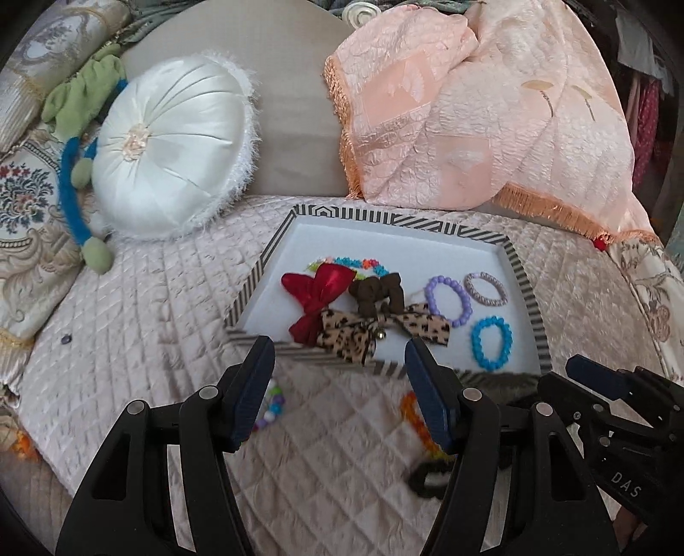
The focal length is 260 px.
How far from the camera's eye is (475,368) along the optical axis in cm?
23.3

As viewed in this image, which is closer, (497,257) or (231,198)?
(497,257)

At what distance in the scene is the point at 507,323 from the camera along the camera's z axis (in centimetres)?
26.0

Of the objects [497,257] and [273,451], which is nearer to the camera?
[273,451]

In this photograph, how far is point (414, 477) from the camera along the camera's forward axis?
16.0 cm

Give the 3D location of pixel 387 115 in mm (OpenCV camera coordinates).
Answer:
(79, -267, 361)

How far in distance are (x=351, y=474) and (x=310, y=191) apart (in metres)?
0.494

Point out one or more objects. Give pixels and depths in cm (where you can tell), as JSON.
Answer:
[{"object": "red bow", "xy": [318, 300], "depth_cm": 26.7}, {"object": "twisted lilac band", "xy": [487, 289]}, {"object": "orange bead bracelet", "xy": [417, 421]}, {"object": "peach fringed throw", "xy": [470, 107], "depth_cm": 34.7}, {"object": "quilted bedspread", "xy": [140, 308], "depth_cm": 28.6}, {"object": "leopard-print bow", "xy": [364, 332], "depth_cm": 22.3}]

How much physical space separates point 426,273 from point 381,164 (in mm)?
220

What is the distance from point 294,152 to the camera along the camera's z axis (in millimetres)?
468

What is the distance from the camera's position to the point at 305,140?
1.481ft

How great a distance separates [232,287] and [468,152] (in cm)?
43.4

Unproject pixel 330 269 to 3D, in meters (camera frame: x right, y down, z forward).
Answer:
(-0.009, -0.013, 0.291)

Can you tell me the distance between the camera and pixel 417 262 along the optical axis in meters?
0.343

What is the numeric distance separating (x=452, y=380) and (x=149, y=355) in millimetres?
305

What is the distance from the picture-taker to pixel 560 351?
0.237 meters

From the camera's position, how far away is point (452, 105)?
0.354 meters

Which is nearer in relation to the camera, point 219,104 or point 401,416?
point 401,416
